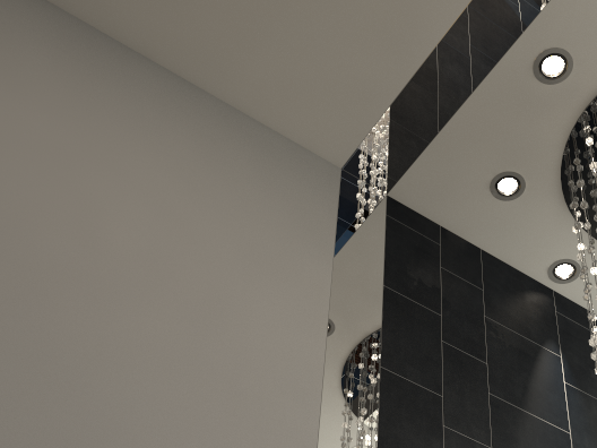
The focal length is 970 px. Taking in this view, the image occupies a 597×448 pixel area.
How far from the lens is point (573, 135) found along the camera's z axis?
5183 mm

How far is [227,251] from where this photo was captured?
14.7ft

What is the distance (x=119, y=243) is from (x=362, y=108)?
1.63 meters

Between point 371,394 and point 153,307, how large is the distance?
1066 millimetres

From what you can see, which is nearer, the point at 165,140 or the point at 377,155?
the point at 165,140

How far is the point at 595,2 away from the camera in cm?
476

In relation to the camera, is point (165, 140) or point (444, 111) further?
point (444, 111)

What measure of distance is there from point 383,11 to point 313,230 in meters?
1.05

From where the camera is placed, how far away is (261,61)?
5.10 m

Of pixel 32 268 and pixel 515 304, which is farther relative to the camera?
pixel 515 304

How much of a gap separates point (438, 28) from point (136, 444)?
2.53 meters

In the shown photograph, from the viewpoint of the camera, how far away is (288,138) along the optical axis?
17.6 feet

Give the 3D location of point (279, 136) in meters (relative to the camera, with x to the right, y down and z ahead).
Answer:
(-0.09, -0.44, 5.33)

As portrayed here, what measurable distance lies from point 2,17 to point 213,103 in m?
1.04

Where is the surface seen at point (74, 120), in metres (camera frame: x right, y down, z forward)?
(-0.98, -0.43, 4.53)

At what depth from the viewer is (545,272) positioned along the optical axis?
5.77 m

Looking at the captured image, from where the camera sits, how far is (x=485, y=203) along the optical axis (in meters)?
5.50

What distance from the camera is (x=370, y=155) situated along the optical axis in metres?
5.38

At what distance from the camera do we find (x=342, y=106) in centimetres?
521

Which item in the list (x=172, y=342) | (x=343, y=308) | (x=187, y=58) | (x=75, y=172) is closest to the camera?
(x=172, y=342)

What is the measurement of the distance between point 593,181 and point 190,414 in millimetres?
2659

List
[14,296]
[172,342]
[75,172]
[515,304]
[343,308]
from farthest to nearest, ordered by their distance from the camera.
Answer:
1. [515,304]
2. [343,308]
3. [75,172]
4. [172,342]
5. [14,296]

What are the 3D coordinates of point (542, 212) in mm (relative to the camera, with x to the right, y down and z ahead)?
(1351, -63, 5504)
